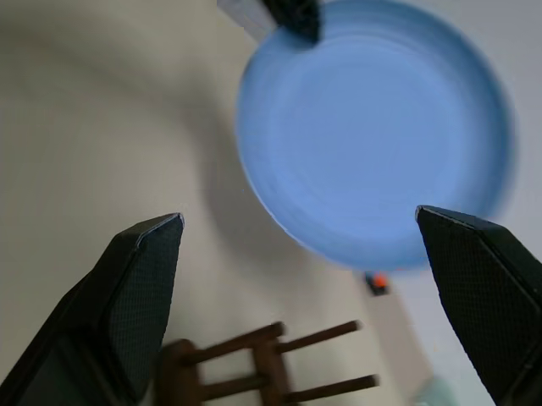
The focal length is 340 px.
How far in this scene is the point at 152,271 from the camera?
0.077 metres

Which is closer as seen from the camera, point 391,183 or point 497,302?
point 497,302

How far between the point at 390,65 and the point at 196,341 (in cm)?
25.2

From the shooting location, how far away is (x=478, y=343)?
73 mm

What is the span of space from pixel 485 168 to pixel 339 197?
0.107 meters

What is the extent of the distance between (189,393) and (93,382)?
163 millimetres

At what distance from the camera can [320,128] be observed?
25.0 cm

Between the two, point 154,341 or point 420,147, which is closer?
point 154,341

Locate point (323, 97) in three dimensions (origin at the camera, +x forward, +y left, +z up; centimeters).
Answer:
(25.4, -4.4, 8.0)

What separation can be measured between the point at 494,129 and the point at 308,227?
15.5 centimetres

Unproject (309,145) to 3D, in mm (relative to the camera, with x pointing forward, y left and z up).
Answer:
(248, -32, 42)

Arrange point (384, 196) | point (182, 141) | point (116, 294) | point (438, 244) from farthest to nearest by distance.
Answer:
point (182, 141)
point (384, 196)
point (438, 244)
point (116, 294)

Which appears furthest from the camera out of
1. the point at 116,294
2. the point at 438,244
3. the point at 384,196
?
the point at 384,196

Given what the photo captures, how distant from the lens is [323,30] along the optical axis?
249 millimetres

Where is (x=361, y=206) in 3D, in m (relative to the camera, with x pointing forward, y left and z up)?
(0.238, -0.067, -0.003)

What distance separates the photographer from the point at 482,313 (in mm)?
72

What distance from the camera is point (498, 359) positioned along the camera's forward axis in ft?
0.218

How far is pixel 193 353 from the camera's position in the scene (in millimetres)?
214

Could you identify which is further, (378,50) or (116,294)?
(378,50)

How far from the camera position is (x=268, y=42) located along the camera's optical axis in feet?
0.810

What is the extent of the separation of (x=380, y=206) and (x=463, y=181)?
0.206 ft

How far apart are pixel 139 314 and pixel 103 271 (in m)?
0.012

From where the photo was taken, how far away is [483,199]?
0.230 meters
